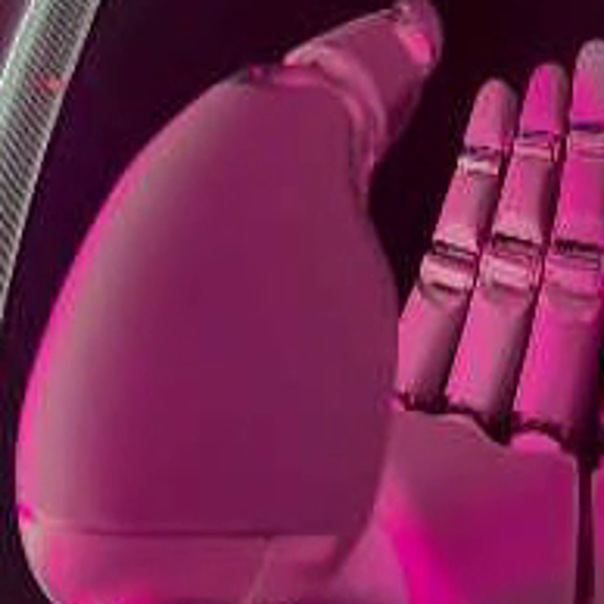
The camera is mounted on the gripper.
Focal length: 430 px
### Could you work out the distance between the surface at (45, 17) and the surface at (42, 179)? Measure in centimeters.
about 41.2 cm

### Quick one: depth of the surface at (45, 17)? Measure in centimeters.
about 107.5 cm

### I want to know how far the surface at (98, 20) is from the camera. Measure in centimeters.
about 114.8 cm

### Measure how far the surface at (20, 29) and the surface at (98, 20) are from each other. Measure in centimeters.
about 26.1 cm

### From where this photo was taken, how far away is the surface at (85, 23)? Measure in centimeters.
about 116.0 cm

